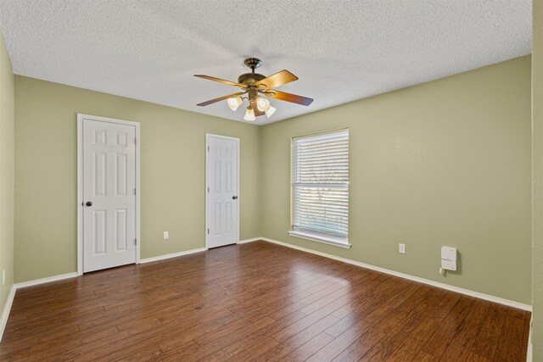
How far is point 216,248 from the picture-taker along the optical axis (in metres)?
4.95

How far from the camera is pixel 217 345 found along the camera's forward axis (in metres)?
2.06

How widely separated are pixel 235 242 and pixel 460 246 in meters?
3.68

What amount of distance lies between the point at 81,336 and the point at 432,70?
422cm

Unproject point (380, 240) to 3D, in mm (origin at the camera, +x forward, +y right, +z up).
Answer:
(3750, 1535, -836)

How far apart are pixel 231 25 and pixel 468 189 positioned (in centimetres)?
296

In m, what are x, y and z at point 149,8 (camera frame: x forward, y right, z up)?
(1.91, -0.87, 1.24)

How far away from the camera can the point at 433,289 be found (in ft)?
10.1

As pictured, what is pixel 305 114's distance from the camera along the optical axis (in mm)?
4789

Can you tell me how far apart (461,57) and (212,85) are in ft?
8.97

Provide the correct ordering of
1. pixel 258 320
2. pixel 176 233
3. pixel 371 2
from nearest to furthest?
pixel 371 2 → pixel 258 320 → pixel 176 233

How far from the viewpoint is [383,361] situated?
6.15 feet

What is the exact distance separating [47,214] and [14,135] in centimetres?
99

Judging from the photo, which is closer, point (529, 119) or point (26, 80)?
point (529, 119)

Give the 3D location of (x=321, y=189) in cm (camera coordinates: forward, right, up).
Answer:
(463, 86, -15)

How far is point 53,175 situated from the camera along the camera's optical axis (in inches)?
132

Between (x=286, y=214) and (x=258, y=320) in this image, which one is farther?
(x=286, y=214)

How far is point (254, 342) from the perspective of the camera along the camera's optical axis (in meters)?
2.08

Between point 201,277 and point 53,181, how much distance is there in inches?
87.7

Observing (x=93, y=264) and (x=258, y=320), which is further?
(x=93, y=264)

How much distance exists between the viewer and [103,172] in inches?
146

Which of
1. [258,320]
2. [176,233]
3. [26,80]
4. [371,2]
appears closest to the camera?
[371,2]

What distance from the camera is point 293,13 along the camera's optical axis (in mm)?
1966
